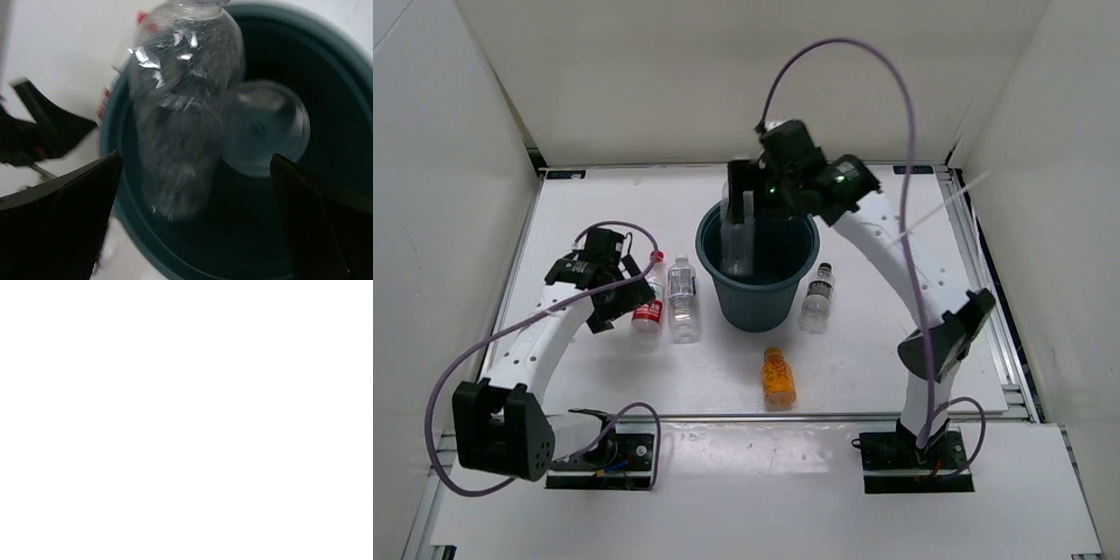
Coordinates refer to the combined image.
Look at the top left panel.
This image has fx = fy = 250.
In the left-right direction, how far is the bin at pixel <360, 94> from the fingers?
Roughly 11.4 cm to the right for the bin at pixel <360, 94>.

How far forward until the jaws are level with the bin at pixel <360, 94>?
That'd be 4.9 cm.

